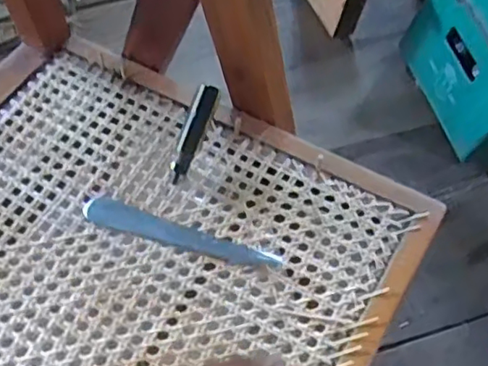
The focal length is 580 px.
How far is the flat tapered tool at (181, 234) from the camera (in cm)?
53.4
